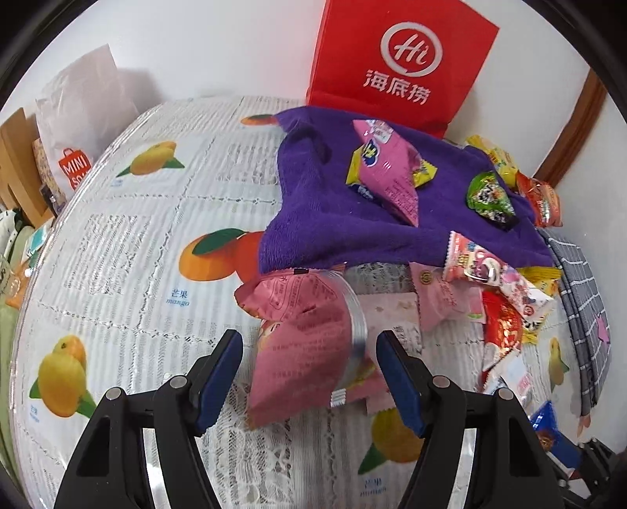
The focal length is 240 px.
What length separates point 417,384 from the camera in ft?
0.24

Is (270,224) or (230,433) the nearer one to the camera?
(230,433)

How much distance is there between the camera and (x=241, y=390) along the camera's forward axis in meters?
0.12

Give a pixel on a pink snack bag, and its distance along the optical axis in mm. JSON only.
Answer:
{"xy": [302, 333], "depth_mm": 101}

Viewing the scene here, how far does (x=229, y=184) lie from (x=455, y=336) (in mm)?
236

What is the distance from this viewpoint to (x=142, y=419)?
5.7 centimetres

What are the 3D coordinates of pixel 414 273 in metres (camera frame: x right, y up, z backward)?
(0.079, -0.001, -0.168)

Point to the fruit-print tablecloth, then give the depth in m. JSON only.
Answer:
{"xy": [136, 250], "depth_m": 0.154}

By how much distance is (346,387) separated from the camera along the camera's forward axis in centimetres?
10.9

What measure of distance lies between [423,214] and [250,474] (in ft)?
0.85

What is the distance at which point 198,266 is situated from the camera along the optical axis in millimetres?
157

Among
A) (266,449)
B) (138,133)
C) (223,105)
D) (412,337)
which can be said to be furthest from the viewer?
(223,105)

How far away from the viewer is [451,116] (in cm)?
26.8

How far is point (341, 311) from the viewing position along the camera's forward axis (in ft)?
0.33

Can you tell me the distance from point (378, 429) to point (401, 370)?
6.8 cm

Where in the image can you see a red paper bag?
(399, 63)

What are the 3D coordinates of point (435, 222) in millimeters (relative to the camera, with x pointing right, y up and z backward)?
(131, 51, -221)

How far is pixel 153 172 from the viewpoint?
0.659 feet

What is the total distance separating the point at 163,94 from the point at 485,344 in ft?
1.99

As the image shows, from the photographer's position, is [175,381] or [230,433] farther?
[230,433]

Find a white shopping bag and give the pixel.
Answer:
(74, 129)

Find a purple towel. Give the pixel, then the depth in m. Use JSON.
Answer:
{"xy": [313, 204], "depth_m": 0.155}
